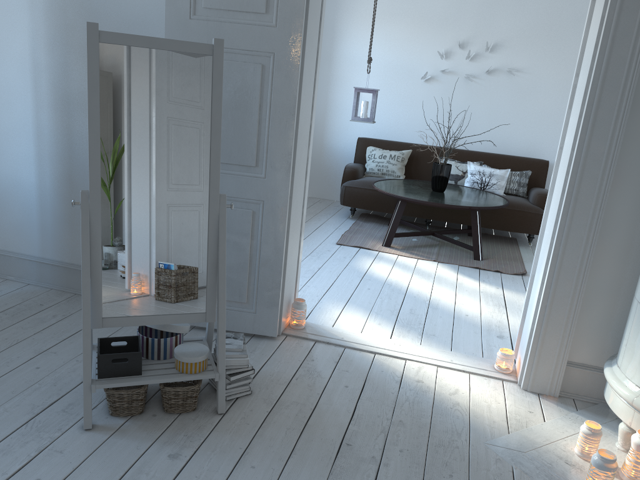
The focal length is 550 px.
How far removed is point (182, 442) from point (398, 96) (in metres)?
5.23

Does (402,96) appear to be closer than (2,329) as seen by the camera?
No

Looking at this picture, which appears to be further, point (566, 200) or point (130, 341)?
point (566, 200)

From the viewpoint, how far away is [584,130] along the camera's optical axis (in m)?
2.43

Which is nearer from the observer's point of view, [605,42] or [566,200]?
[605,42]

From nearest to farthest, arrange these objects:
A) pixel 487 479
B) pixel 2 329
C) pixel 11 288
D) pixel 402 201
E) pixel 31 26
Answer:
pixel 487 479
pixel 2 329
pixel 31 26
pixel 11 288
pixel 402 201

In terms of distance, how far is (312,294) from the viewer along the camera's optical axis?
3.77 m

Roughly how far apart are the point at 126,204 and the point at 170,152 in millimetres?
260

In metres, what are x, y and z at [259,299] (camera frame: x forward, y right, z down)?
(2.98, -0.32, 0.26)

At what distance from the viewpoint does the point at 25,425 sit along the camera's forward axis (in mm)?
2133

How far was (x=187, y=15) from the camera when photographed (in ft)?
8.62

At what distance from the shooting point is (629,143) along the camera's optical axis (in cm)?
244

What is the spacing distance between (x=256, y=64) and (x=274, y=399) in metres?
1.57

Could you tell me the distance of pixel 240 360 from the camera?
93.9 inches

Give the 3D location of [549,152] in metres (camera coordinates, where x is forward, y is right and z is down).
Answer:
(6.20, 2.56, -1.10)

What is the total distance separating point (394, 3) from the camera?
623 centimetres

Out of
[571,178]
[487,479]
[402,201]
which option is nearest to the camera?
[487,479]

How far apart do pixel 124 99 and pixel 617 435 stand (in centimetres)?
251

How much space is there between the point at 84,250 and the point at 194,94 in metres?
0.73

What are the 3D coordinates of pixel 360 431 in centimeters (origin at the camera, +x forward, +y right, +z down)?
(231, 17, 76)

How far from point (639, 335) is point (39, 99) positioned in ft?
10.7

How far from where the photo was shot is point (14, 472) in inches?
74.3

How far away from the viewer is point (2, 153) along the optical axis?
331 centimetres
